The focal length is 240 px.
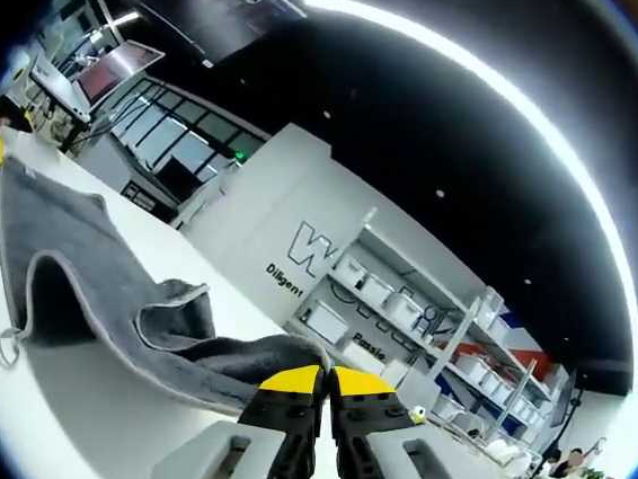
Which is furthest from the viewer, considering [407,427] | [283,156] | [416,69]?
[283,156]

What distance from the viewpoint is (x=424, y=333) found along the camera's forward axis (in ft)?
8.63

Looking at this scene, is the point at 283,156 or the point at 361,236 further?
the point at 283,156

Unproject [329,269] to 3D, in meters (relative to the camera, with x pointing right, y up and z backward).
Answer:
(0.097, -0.273, -2.121)

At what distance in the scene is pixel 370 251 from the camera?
2.82 metres

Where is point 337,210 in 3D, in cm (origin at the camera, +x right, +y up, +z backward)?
(23.5, 37.2, -300.1)

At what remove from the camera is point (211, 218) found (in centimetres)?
266.1

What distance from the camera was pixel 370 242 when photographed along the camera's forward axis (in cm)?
259.2

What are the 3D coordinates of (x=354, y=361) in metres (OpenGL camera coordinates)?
(0.347, -1.184, -2.090)

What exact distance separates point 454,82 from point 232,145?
11.716ft

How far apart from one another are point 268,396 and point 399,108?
2311mm

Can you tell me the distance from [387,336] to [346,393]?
2.86 m

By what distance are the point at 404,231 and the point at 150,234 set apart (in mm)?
2869

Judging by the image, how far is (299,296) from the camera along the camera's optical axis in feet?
8.86

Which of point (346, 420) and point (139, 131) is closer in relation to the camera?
point (346, 420)

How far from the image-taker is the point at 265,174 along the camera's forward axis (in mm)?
2858

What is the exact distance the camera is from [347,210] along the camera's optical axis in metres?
3.01

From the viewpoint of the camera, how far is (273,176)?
2.86 meters

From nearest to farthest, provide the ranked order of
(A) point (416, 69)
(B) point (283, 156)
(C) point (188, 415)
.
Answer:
(C) point (188, 415), (A) point (416, 69), (B) point (283, 156)

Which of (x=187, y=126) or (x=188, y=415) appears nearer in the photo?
(x=188, y=415)

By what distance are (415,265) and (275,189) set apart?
5.952ft

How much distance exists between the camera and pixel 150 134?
376.9 cm

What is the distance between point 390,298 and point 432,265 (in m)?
1.00
